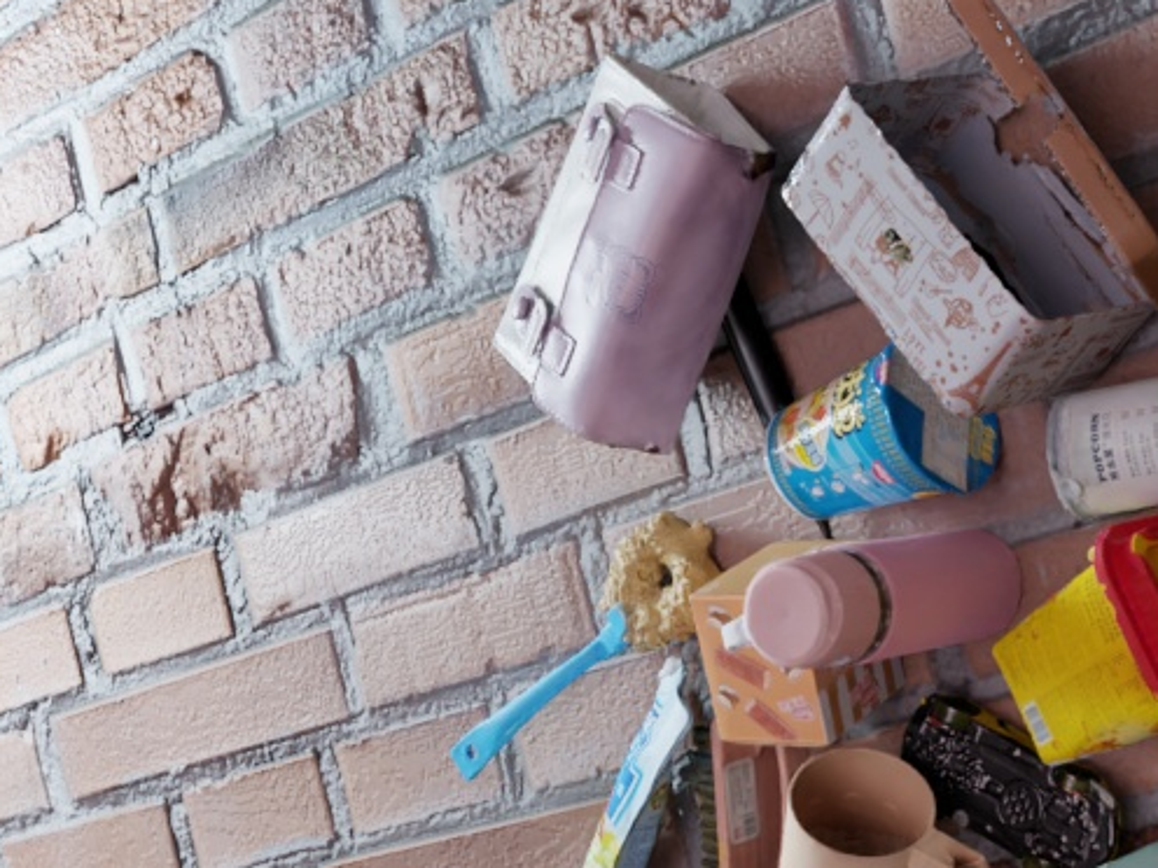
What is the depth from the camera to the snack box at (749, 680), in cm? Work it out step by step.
Edge pixels: (703, 664), (900, 664)
True size across the view ≈ 11.5 cm
Apparent size = 900 - 703 = 197 px
Focal length ≈ 2140 px
Depth = focal length * true size / apparent size = 2140 * 11.5 / 197 = 124.9 cm
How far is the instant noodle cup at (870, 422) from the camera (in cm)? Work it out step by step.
Edge pixels: (768, 432), (1002, 434)
True size across the view ≈ 13.4 cm
Apparent size = sqrt((1002 - 768)^2 + (434 - 432)^2) = 234 px
Depth = focal length * true size / apparent size = 2140 * 13.4 / 234 = 122.5 cm
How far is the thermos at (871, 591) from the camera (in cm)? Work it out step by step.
Edge pixels: (722, 625), (1021, 578)
True size across the view ≈ 16.5 cm
Apparent size = sqrt((1021 - 722)^2 + (625 - 578)^2) = 303 px
Depth = focal length * true size / apparent size = 2140 * 16.5 / 303 = 116.5 cm
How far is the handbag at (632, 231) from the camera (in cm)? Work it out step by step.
Edge pixels: (711, 86), (573, 434)
True size across the view ≈ 22.3 cm
Apparent size = sqrt((711 - 573)^2 + (434 - 86)^2) = 374 px
Depth = focal length * true size / apparent size = 2140 * 22.3 / 374 = 127.6 cm
